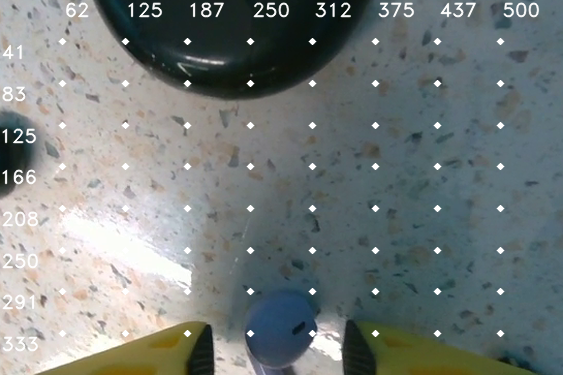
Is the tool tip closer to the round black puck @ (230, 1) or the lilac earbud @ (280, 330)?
The lilac earbud
